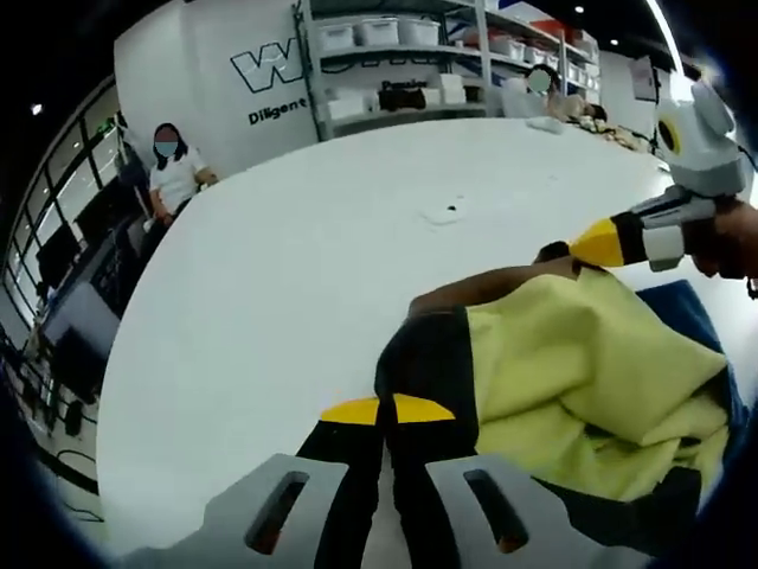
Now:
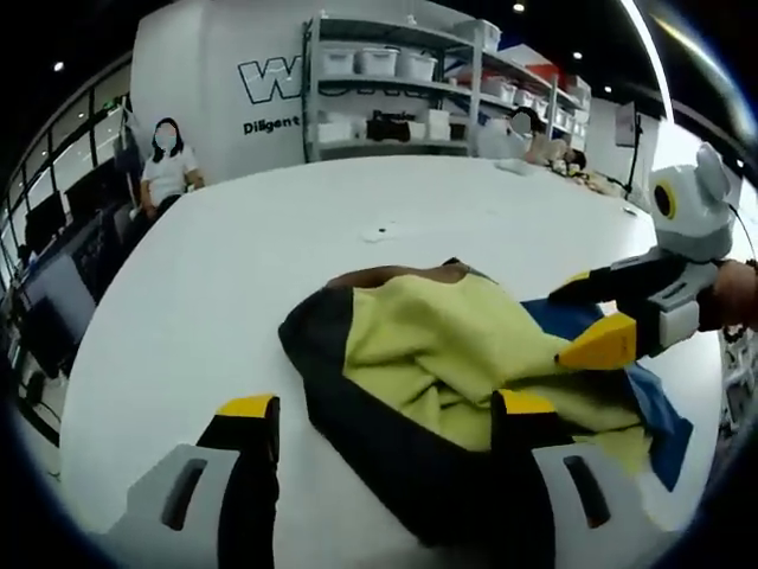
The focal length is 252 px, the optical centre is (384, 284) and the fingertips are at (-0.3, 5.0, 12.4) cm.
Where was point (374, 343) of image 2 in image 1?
[510, 384]
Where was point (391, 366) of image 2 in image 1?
[528, 415]
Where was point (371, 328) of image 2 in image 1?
[503, 364]
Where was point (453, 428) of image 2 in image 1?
[612, 484]
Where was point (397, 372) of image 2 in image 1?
[537, 423]
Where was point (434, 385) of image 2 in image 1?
[584, 434]
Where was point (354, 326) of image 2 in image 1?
[480, 364]
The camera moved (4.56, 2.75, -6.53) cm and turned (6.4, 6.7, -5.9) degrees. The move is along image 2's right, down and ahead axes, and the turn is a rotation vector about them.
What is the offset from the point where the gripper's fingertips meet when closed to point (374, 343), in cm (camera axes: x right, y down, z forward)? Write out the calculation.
In image 1: (510, 384)
Lens distortion: too large to triangulate
Estimated depth ≈ 17.1 cm
Right of the camera = (x − centre x) × depth / focal length = (374 − 384) × 17.1 / 252 = -0.7 cm
Down from the camera = (y − centre y) × depth / focal length = (343 − 284) × 17.1 / 252 = 4.0 cm
Offset = (right, down, depth) − fingertips = (-0.7, 4.0, 17.1) − (-0.3, 5.0, 12.4) = (-0.4, -1.0, 4.7) cm
Between the fingers? no
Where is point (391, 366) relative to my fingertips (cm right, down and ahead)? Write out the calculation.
In image 1: (528, 415)
Lens distortion: too large to triangulate
Estimated depth ≈ 16.8 cm
Right of the camera ≈ 0.5 cm
Down from the camera ≈ 5.7 cm
Offset = (right, down, depth) − fingertips = (0.5, 5.7, 16.8) − (-0.3, 5.0, 12.4) = (0.8, 0.7, 4.4) cm
Between the fingers? no
